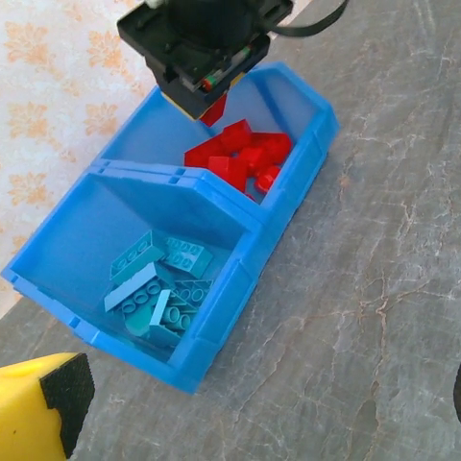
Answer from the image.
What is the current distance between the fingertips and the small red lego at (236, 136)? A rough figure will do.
I'd put it at 401 millimetres.
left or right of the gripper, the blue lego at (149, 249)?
left
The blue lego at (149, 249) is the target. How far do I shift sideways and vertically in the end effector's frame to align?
Move the gripper 132 millimetres to the left and 119 millimetres down.
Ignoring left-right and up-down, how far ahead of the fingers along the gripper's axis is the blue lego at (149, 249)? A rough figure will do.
280 millimetres.
